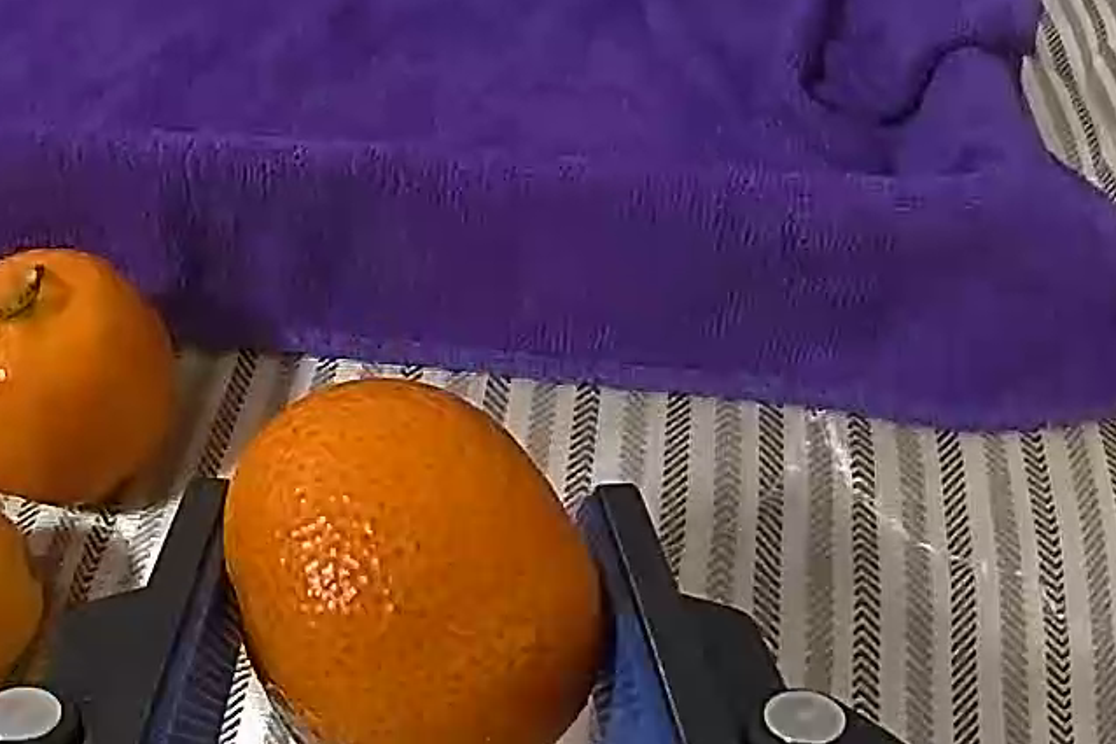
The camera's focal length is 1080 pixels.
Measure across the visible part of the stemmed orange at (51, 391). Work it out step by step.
Physical span ≈ 4.3 cm
Edges: (33, 501), (75, 250)
Span in the image = sqrt((75 - 33)^2 + (501 - 250)^2) = 254 px
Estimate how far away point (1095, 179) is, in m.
0.198
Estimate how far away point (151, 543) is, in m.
0.175
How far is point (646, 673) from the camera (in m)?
0.083
